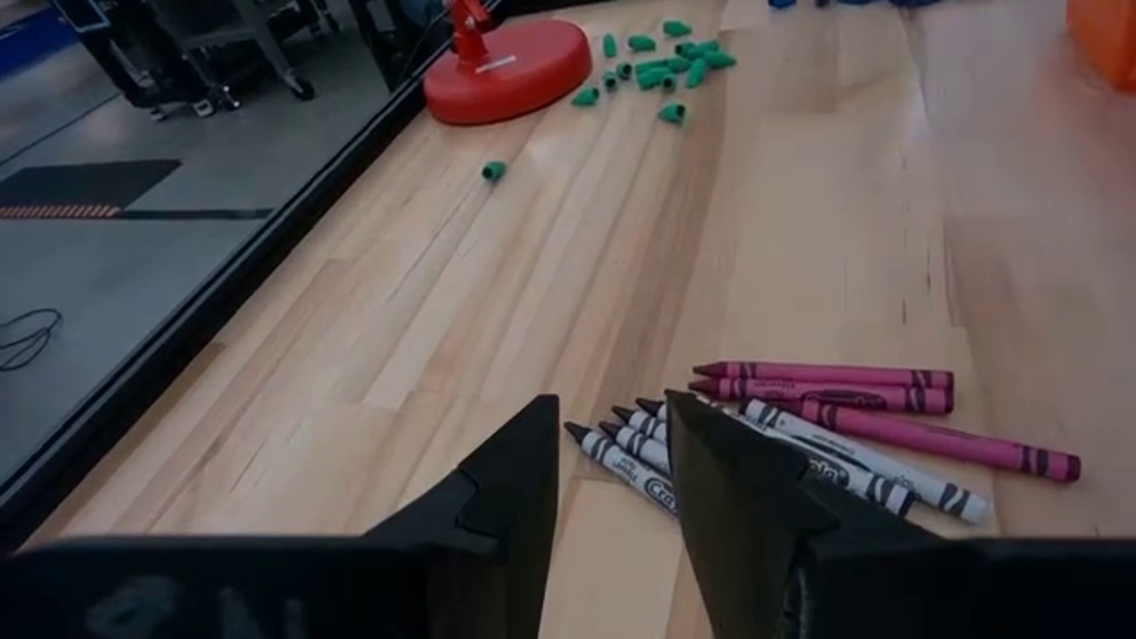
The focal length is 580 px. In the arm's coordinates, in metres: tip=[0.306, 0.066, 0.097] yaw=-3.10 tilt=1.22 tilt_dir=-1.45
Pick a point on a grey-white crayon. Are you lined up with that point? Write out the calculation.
Grey-white crayon: pixel (932, 489)
Going straight down, the gripper lands at: (681, 632)
Gap right in the image ~ 0.086 m
Gap up in the image ~ 0.032 m
Image right, in the arm's axes = (cos(yaw), sin(yaw)) = (cos(-3.10), sin(-3.10)) = (-0.999, -0.042)
Image up, in the arm's axes = (-sin(yaw), cos(yaw)) = (0.042, -0.999)
Move = gap right * image right + gap up * image up = 0.086 * (-0.999, -0.042) + 0.032 * (0.042, -0.999) = (-0.085, -0.036) m
Target = tip + move = (0.306, 0.066) + (-0.085, -0.036) = (0.221, 0.030) m
Distance to move = sqrt((-0.085)**2 + (-0.036)**2) = 0.092 m
Lined up (within 0.02 m)? 0.092 >= 0.02, so no
